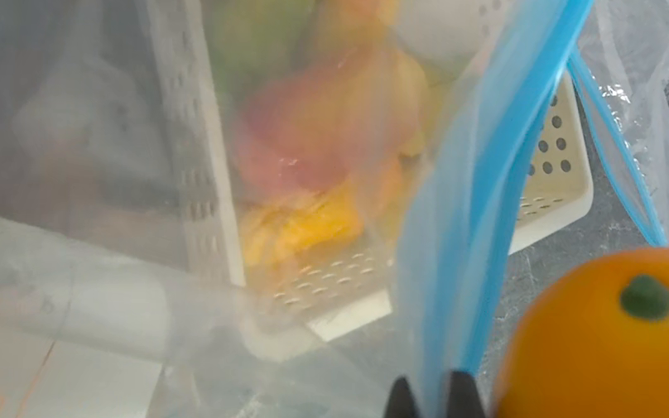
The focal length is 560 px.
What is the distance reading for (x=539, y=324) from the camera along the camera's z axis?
8.7 centimetres

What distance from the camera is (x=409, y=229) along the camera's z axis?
0.338 ft

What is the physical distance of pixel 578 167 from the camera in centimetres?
39.4

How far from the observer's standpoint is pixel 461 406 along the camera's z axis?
0.088m

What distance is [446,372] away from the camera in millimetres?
90

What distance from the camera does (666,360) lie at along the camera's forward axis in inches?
2.87

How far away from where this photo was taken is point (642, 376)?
7.3 centimetres

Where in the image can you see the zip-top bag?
(132, 50)
